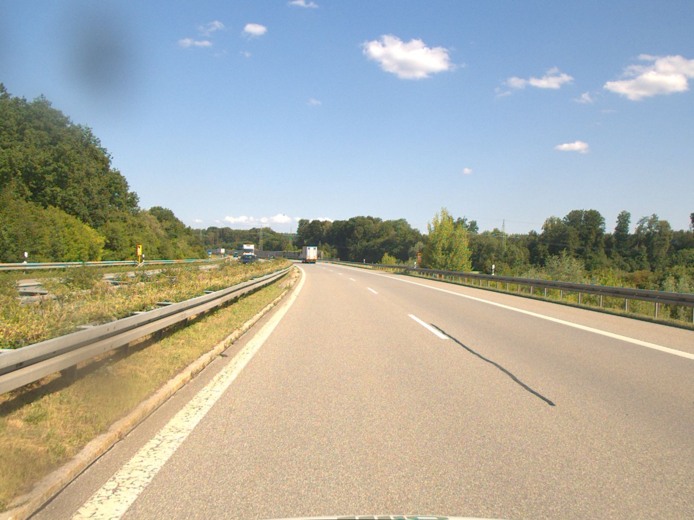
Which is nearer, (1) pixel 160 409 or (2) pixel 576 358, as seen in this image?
(1) pixel 160 409

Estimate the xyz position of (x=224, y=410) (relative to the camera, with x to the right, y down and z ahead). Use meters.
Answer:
(-1.24, 1.45, 7.10)

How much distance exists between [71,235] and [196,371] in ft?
152

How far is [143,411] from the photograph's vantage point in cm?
668

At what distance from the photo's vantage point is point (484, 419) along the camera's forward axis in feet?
22.2

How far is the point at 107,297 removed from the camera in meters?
11.0

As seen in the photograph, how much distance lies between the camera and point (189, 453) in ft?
18.2

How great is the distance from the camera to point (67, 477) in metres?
4.69

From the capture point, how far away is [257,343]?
1267 cm

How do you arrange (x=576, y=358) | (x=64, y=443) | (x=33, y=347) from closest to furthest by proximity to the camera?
(x=64, y=443) → (x=33, y=347) → (x=576, y=358)

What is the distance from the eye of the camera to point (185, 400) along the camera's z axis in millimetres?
7675

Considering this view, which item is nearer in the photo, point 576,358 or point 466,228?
point 576,358

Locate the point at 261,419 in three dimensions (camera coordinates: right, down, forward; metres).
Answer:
(-0.81, 1.45, 6.67)

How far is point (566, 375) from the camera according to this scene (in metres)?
9.25

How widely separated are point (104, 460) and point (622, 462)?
3.96 meters

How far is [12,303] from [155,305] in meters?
3.12

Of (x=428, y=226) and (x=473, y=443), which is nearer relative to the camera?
(x=473, y=443)

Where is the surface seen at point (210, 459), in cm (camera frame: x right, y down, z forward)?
(-107, 149, 550)

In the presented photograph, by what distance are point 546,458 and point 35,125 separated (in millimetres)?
68800

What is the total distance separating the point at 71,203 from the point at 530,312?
5300 centimetres

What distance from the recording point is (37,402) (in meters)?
6.34

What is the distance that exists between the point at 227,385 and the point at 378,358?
10.00 feet

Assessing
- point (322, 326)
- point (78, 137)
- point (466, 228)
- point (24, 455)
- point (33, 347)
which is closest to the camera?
point (24, 455)
